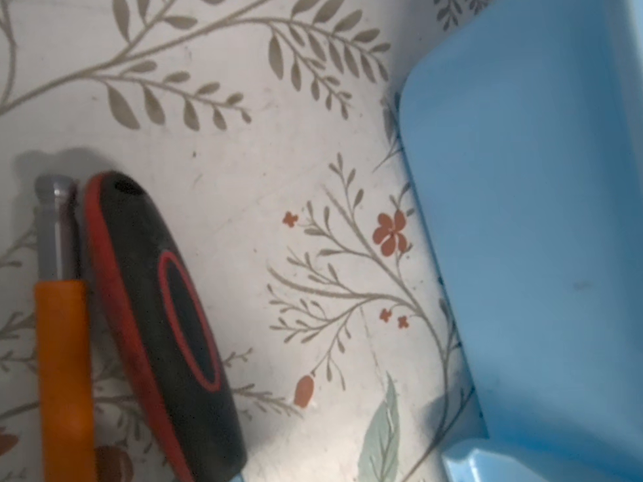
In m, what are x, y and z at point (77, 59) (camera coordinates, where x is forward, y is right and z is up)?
(0.101, -0.056, 0.038)

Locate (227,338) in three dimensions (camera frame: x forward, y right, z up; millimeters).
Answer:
(112, -25, -24)

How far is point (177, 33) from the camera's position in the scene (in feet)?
0.37

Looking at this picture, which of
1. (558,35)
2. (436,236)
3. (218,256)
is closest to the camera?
(558,35)

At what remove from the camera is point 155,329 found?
86mm

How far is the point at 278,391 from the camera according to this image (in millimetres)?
117

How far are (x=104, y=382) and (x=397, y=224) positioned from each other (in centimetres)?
9.1

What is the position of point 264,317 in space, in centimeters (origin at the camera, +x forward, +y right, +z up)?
(11.7, -1.6, -2.0)

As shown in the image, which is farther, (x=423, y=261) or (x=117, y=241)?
(x=423, y=261)

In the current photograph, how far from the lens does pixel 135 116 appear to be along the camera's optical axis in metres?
0.11

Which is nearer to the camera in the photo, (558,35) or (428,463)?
(558,35)

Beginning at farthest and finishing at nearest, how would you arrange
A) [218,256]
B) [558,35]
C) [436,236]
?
1. [436,236]
2. [218,256]
3. [558,35]

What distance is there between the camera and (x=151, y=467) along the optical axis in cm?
10.1

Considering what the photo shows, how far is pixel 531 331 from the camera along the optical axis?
11.2 cm

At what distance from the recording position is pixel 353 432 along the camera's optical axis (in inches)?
4.97

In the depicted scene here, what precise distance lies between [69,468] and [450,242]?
0.357 ft

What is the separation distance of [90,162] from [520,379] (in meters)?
0.12

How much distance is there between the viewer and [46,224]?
3.50 inches

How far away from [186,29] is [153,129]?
25mm

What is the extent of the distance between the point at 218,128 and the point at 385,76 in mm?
54

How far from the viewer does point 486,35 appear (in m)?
0.10

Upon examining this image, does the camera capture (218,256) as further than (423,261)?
No

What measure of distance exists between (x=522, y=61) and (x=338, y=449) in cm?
10.0
